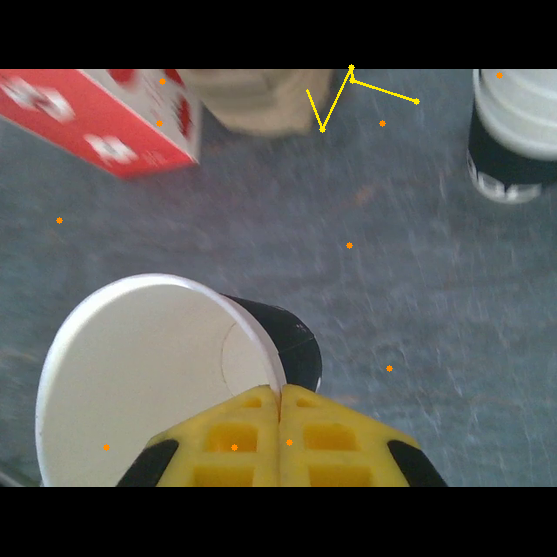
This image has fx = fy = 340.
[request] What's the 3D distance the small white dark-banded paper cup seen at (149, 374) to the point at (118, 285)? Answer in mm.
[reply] Around 55 millimeters, point to point.
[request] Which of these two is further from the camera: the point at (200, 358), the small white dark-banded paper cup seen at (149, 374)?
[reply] Looks like the point at (200, 358).
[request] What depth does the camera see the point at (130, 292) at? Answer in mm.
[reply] 116 millimeters from the camera.
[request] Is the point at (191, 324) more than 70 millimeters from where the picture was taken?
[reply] yes
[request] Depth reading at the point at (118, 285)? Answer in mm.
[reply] About 105 millimeters.
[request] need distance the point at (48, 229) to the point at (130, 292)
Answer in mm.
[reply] Around 398 millimeters.
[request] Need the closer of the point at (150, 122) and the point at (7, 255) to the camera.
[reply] The point at (150, 122) is the nearer one.
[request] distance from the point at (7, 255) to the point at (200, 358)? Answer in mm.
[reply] My estimate is 436 millimeters.
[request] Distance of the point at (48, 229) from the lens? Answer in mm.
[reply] Around 426 millimeters.
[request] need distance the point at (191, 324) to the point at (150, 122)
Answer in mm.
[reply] 219 millimeters
